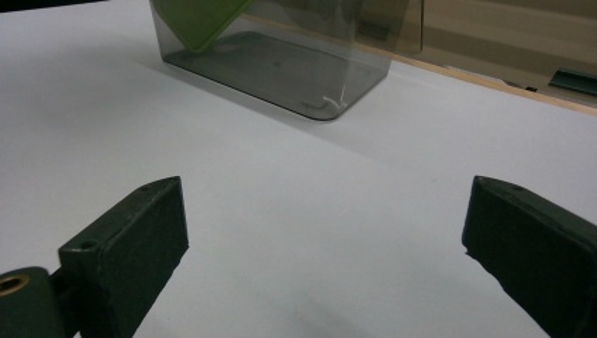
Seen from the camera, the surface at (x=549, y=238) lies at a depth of 7cm.
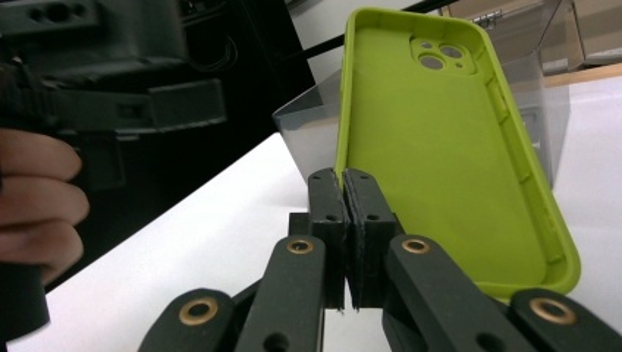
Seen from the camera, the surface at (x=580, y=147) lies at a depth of 24cm.
